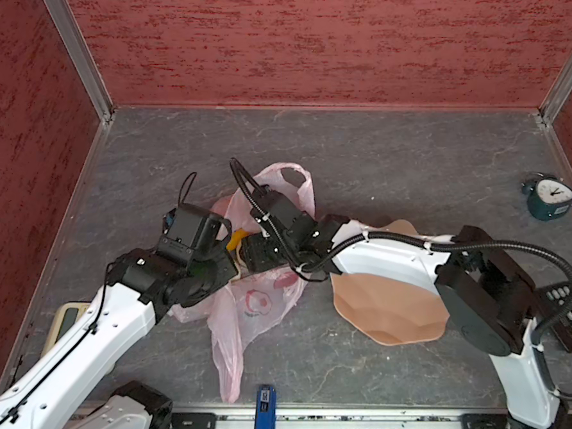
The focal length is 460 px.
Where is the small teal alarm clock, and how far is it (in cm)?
(549, 197), 101.7 cm
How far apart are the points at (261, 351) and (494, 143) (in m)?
0.752
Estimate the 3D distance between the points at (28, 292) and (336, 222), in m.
0.688
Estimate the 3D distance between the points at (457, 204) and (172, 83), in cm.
77.2
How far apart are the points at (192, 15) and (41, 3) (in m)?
0.311
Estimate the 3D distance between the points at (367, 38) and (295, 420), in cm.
80.3
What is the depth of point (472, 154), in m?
1.153
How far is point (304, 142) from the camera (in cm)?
117.2
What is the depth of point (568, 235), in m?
1.015
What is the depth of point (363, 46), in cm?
110.9
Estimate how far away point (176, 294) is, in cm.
56.8
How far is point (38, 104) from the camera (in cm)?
97.2
